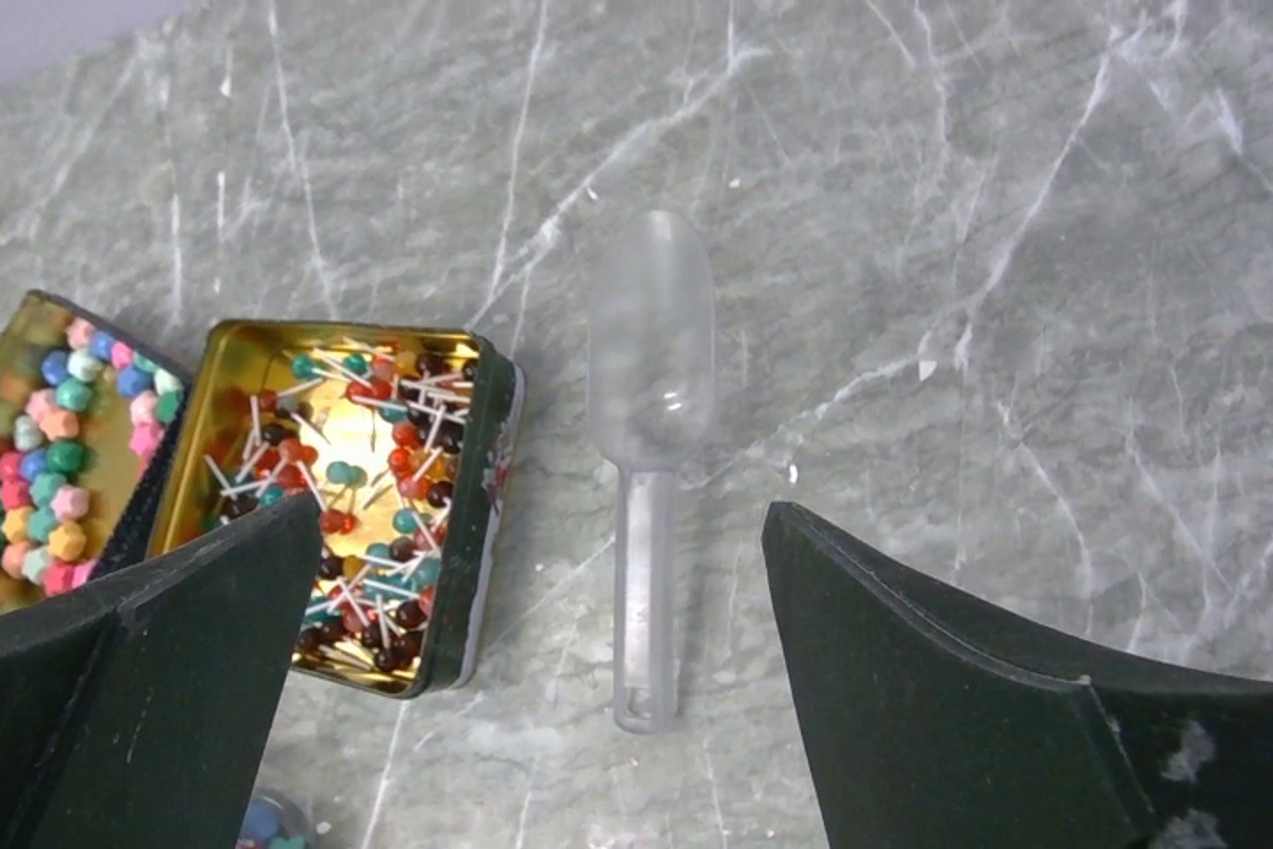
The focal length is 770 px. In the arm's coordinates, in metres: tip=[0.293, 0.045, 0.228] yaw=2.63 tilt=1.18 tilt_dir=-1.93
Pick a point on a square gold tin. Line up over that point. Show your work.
Square gold tin: pixel (253, 345)
Where the gripper would land: (728, 591)
Error right in the image ≈ -0.246 m
Error up in the image ≈ 0.137 m
Image right, in the arm's axes = (cos(yaw), sin(yaw)) = (cos(2.63), sin(2.63)) = (-0.872, 0.490)
Image up, in the arm's axes = (-sin(yaw), cos(yaw)) = (-0.490, -0.872)
Move = error right × image right + error up × image up = -0.246 × (-0.872, 0.490) + 0.137 × (-0.490, -0.872) = (0.147, -0.240) m
New position = tip + move = (0.293, 0.045) + (0.147, -0.240) = (0.440, -0.195) m
Distance to move = √(0.147² + (-0.240)²) = 0.281 m
Lined up before the move (within 0.02 m)? 0.281 ≥ 0.02, so no
